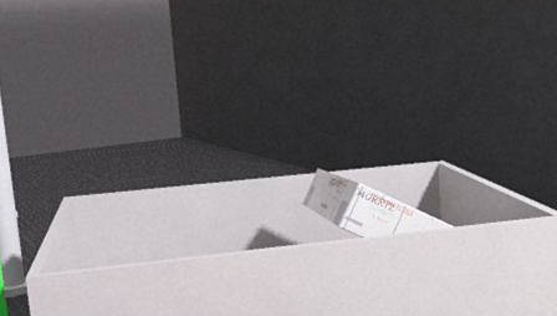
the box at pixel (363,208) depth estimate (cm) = 68.5
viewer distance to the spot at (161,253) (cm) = 92.0
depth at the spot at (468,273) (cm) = 66.0
